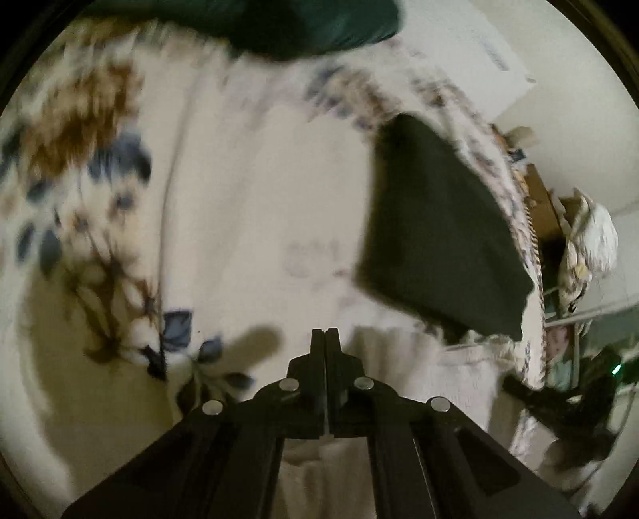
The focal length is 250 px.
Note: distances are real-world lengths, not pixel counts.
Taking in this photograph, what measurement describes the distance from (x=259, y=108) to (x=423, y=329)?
26.2cm

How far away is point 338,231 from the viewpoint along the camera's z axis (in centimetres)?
19.3

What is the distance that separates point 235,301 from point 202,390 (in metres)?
0.06

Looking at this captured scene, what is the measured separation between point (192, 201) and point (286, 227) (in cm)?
6.9

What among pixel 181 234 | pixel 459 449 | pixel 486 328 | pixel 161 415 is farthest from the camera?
pixel 486 328

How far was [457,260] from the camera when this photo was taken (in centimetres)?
22.0

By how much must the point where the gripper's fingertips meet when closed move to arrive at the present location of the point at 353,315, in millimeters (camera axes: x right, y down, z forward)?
(25, -1, 49)

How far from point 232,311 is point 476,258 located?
261 millimetres

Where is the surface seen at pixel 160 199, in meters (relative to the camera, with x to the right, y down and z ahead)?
(-0.103, -0.046, 0.127)

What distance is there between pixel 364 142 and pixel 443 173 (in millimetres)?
101

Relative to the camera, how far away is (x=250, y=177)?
16.5 centimetres

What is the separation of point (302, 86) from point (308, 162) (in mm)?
126

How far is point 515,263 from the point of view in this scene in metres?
0.29

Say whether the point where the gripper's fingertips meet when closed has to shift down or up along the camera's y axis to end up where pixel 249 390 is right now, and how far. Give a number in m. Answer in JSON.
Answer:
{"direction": "down", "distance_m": 0.037}

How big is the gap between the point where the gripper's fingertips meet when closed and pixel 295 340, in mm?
29

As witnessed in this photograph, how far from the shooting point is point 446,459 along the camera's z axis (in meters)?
0.05

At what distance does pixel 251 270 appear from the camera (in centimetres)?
14.9

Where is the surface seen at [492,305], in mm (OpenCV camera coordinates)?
(209, 43, 242)

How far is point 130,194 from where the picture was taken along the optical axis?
0.381 ft

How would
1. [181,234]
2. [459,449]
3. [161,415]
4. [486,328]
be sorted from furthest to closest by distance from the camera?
[486,328] > [181,234] > [161,415] > [459,449]

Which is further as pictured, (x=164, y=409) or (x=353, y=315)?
(x=353, y=315)

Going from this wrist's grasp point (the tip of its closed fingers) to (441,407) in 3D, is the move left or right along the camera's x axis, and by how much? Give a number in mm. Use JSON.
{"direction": "right", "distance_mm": 41}

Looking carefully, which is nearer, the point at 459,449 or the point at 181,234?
the point at 459,449

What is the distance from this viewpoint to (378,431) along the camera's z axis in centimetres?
5.8

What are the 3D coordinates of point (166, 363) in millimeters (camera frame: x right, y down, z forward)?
(-86, 52, 108)

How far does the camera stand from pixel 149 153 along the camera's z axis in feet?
0.42

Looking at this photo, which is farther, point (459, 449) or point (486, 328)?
point (486, 328)
